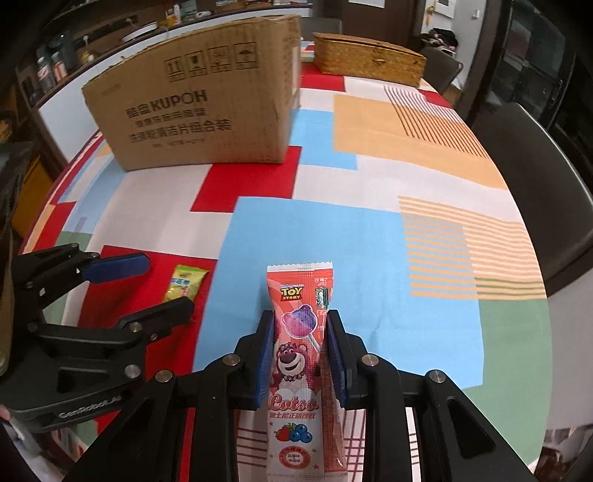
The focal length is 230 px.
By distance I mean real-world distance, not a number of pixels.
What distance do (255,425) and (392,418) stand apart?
0.10m

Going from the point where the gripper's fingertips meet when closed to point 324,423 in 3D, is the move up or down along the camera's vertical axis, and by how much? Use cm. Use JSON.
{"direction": "down", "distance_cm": 3.9}

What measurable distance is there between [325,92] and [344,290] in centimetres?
35.1

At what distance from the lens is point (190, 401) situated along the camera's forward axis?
60 mm

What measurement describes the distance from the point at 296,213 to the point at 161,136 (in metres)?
0.17

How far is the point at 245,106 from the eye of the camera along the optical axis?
16.0 centimetres

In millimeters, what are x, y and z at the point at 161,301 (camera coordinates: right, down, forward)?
(-110, 36, 156)

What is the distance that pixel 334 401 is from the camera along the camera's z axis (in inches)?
3.55

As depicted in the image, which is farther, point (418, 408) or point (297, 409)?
point (297, 409)

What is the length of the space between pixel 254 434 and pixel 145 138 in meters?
0.29

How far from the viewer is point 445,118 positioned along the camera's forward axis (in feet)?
1.02

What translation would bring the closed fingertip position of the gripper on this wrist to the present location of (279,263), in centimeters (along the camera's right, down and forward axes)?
(-1.7, -3.1, 4.2)

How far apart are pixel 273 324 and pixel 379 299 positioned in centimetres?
8.5

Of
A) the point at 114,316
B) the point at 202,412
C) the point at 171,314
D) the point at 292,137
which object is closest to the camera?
the point at 202,412

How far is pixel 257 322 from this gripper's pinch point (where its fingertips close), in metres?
0.04

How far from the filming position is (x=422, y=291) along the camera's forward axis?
0.521ft

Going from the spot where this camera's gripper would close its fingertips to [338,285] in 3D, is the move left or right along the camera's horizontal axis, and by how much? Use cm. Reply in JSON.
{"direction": "right", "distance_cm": 2.7}

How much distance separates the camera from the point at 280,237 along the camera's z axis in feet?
0.60

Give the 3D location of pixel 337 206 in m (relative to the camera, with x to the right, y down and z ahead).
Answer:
(0.033, -0.043, 0.197)

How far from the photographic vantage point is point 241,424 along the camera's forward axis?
11.3cm

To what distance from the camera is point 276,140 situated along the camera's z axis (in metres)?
0.19

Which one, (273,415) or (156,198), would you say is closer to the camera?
(273,415)

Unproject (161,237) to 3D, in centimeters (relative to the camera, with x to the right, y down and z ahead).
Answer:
(-12.9, -1.7, 18.4)

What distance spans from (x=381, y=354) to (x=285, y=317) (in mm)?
76

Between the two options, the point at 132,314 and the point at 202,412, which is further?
the point at 132,314

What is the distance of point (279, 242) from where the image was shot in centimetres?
18.0

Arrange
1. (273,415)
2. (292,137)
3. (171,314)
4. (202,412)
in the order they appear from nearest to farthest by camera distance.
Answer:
(202,412)
(273,415)
(171,314)
(292,137)
